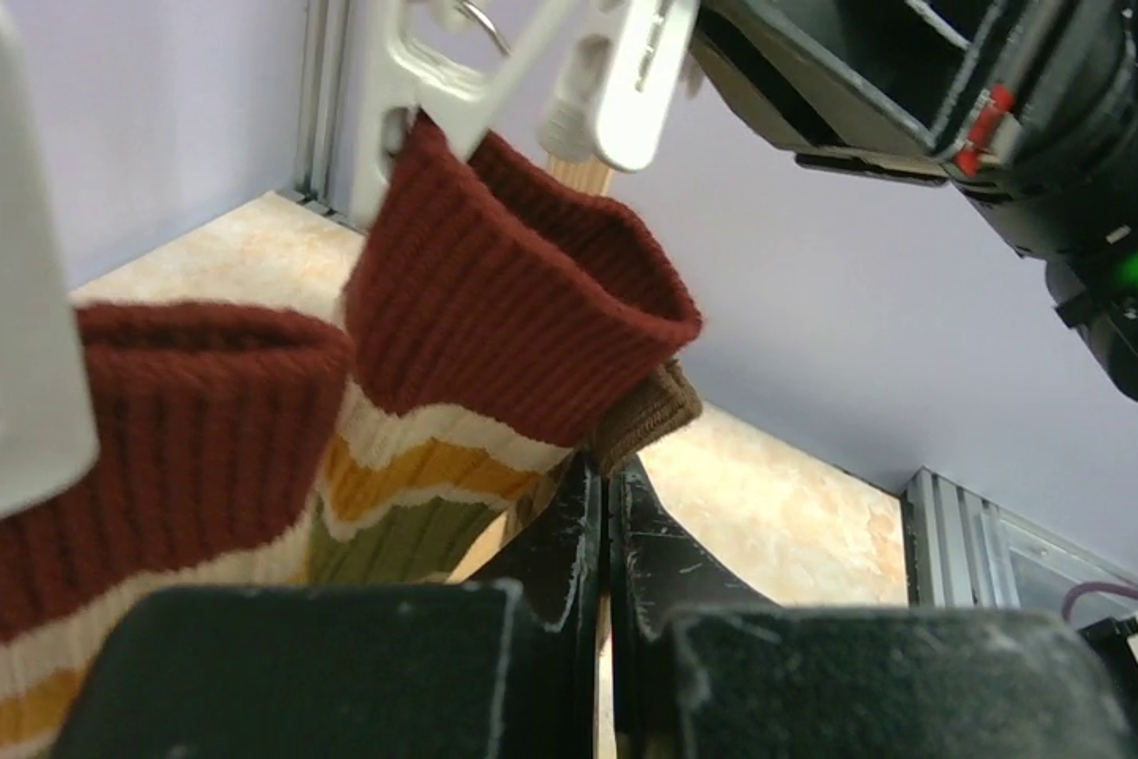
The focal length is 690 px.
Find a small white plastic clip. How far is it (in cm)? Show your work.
Pixel: (626, 67)
Opposite edges: (572, 54), (672, 98)
Size in pixels = sqrt((672 - 572)**2 + (98 - 54)**2) = 109 px
True size ~ 2.1 cm
Distance from the camera = focal length * true size / size in pixels = 690 * 2.1 / 109 = 13.3 cm
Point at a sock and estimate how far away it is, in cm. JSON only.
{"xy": [519, 304], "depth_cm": 10.1}
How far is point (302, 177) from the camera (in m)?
0.730
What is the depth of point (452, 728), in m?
0.029
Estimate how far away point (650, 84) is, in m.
0.128
